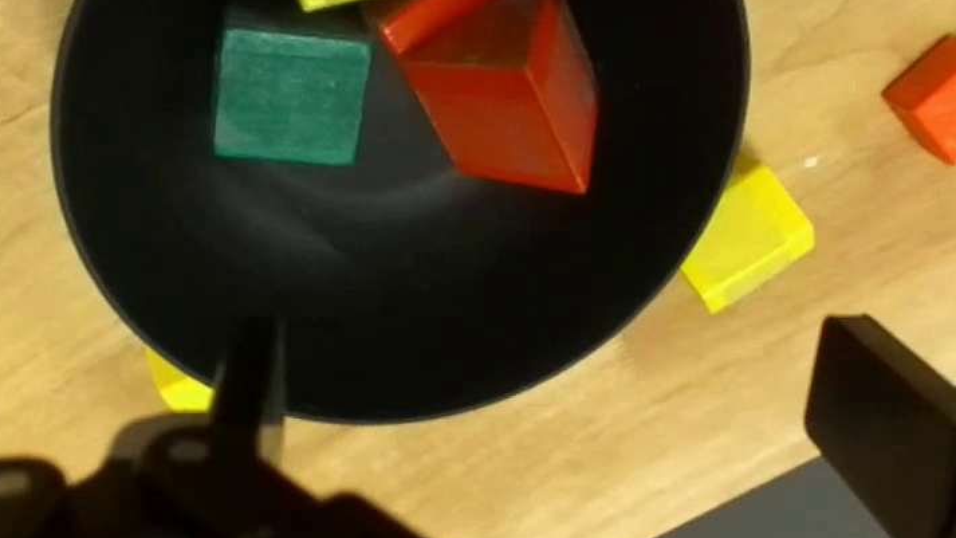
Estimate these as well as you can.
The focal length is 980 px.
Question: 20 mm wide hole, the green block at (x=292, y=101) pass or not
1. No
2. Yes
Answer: 1

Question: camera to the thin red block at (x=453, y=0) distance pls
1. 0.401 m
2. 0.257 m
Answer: 2

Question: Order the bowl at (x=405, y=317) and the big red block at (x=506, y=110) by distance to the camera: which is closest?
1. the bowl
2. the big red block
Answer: 2

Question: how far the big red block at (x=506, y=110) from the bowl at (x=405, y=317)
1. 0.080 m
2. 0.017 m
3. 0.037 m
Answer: 1

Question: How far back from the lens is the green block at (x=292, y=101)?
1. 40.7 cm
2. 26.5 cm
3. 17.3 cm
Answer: 2

